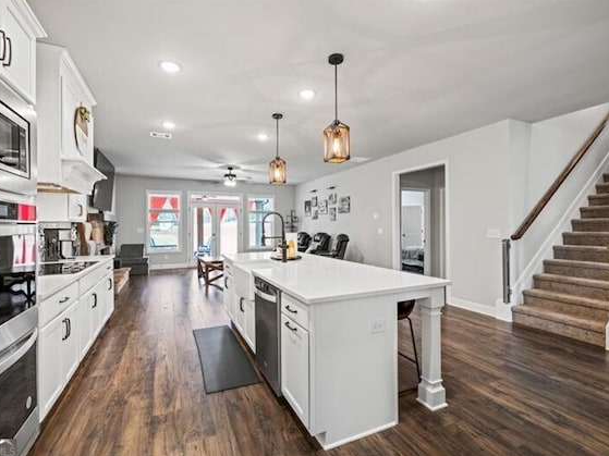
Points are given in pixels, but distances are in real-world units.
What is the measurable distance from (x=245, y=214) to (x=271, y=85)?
6.81 meters

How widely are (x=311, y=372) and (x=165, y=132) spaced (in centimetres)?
403

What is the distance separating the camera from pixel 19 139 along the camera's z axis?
146 centimetres

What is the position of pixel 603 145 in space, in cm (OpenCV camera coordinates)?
(459, -127, 483)

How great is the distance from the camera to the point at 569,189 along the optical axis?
4422 mm

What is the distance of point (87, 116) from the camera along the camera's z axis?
2.82 metres

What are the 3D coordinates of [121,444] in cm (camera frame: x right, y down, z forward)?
(-103, 122, 169)

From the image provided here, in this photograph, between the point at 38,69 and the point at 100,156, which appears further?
the point at 100,156

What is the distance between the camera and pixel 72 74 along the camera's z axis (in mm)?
2491

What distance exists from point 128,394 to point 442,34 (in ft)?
11.3

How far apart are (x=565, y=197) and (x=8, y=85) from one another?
589 cm

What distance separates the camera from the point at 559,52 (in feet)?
8.01

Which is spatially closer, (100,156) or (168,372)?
(168,372)

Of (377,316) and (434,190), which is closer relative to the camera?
(377,316)

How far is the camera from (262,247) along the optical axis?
9748 millimetres

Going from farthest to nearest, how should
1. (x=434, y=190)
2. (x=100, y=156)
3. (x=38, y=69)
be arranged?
(x=434, y=190), (x=100, y=156), (x=38, y=69)

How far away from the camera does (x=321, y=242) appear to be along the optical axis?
7866 mm

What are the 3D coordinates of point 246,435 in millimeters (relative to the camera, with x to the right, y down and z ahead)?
(-340, 1222, 1780)

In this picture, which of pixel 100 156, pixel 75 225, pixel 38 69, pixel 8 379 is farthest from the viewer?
pixel 100 156

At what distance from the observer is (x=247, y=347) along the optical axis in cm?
309

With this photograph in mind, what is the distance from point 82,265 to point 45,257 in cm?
64

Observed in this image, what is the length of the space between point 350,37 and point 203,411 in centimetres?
277

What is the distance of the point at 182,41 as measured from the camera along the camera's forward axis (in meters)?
2.20
